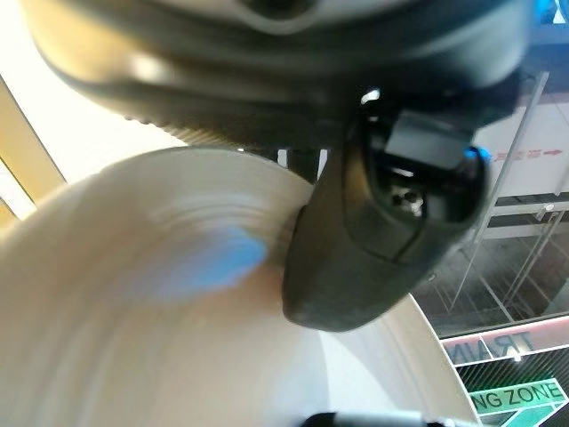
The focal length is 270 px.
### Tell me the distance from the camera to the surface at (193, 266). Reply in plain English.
Looks like 0.094 m.

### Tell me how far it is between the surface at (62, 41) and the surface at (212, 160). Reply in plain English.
approx 0.045 m

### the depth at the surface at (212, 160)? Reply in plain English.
The depth is 0.085 m.

